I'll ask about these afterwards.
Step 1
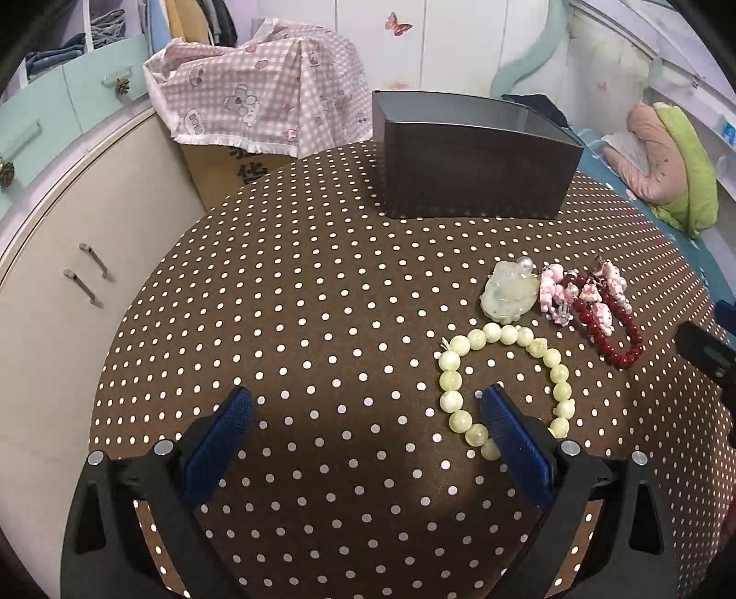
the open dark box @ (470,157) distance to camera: 6 in.
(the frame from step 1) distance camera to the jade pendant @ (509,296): 5 in.
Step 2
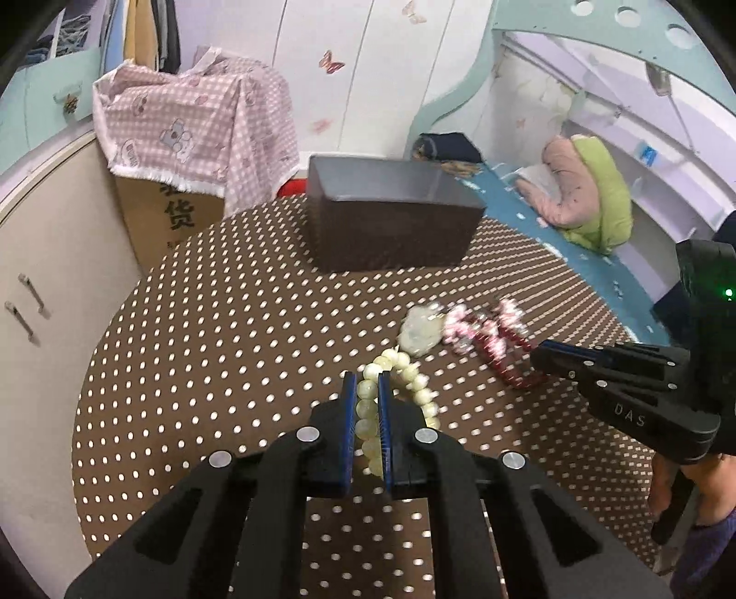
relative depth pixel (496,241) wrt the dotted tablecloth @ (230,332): 6 in.
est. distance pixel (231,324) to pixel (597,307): 16 in.
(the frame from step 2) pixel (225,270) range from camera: 8 in.
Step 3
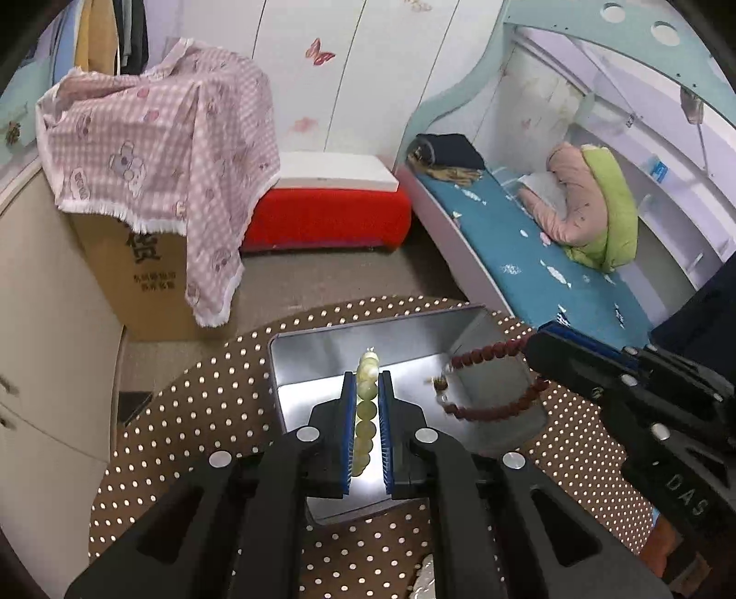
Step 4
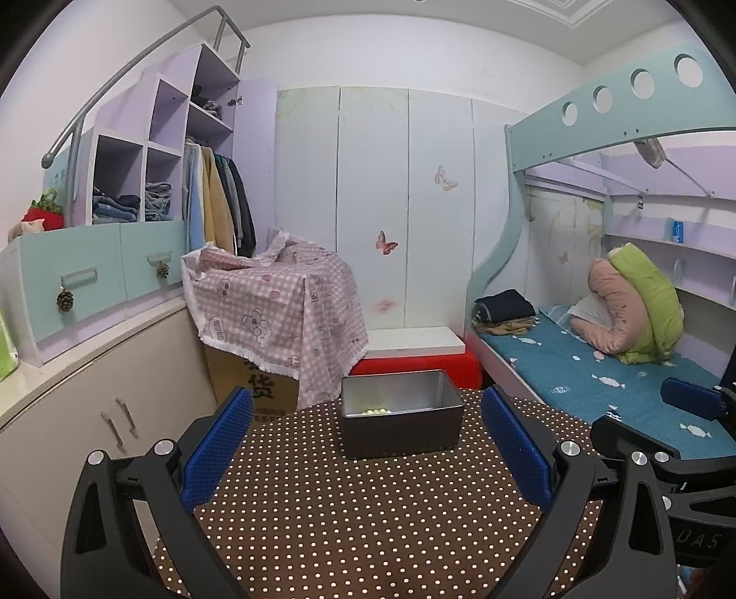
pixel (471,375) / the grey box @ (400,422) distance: 49 in.
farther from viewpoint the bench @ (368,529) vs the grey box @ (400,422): The grey box.
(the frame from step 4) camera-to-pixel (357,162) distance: 57 in.
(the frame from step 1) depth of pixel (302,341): 5 in.
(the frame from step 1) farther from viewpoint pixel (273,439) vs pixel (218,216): Pixel (218,216).
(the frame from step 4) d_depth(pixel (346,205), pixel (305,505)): 50 in.
